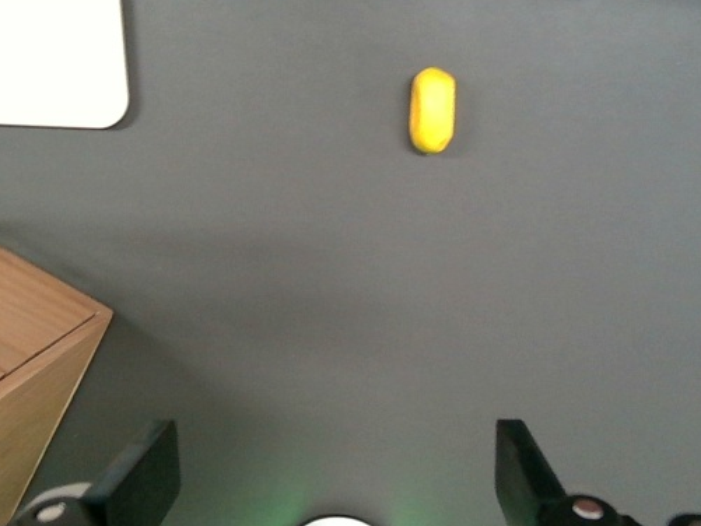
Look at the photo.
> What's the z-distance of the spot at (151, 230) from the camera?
about 24.0 inches
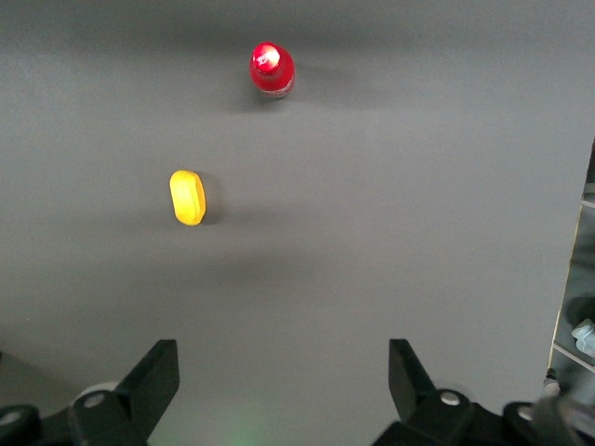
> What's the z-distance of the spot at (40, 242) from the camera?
about 21.7 inches
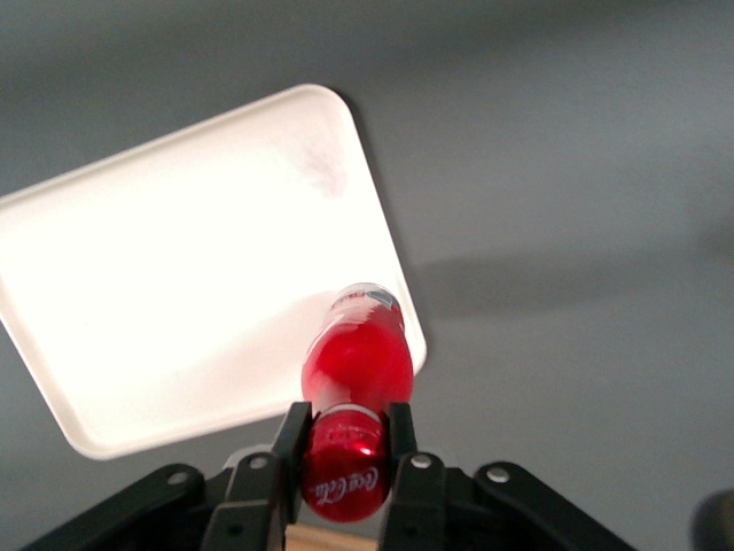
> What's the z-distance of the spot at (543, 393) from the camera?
about 15.5 inches
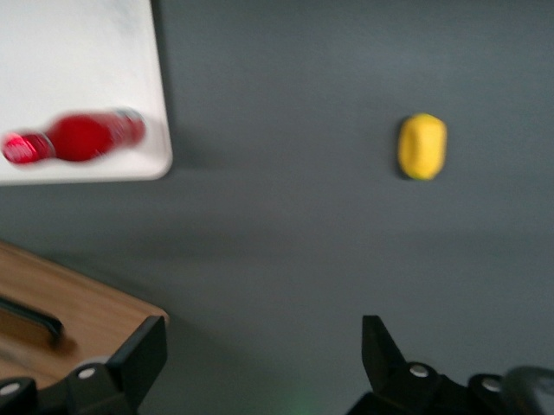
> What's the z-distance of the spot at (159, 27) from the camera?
about 15.4 inches
